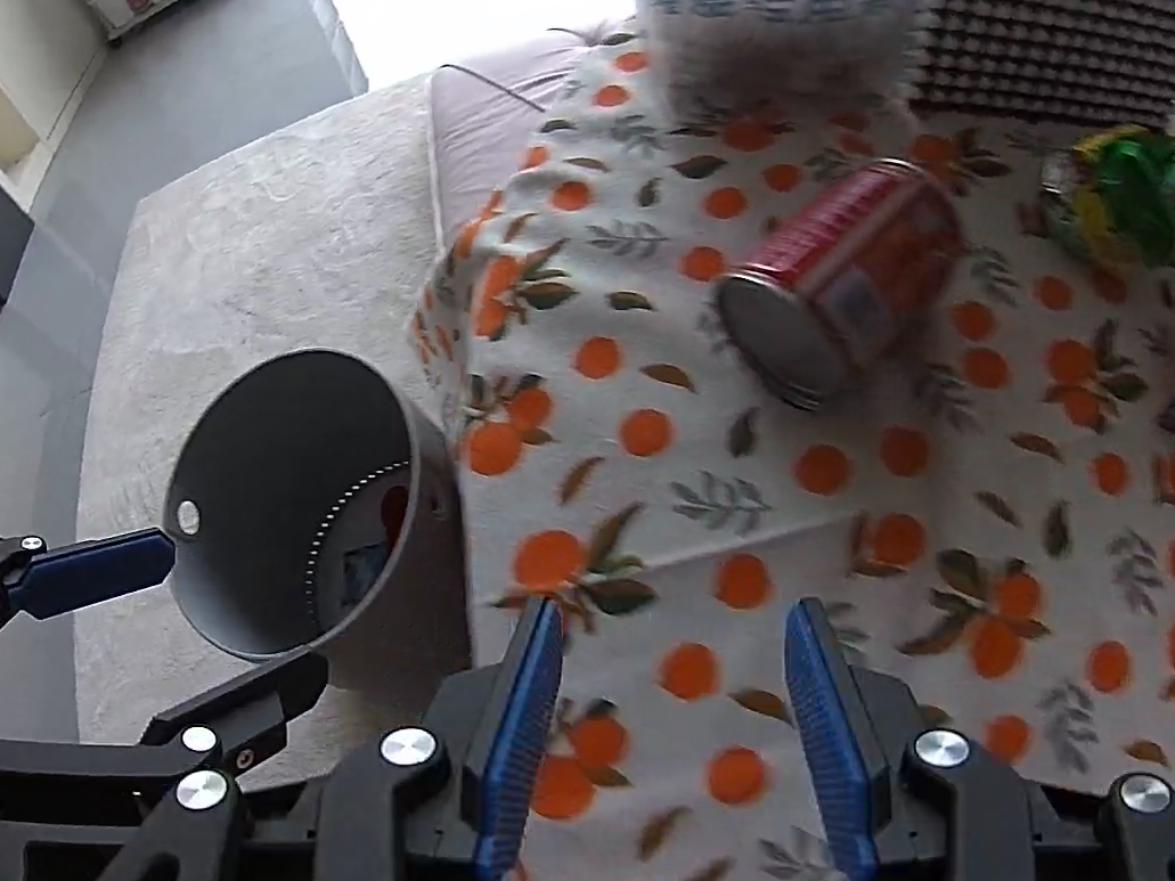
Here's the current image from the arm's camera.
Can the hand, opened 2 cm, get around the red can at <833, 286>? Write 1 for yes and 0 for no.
0
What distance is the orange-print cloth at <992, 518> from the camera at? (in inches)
~9.9 in
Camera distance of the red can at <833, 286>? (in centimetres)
~22.6 cm
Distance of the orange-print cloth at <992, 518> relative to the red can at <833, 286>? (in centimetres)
~11.0 cm
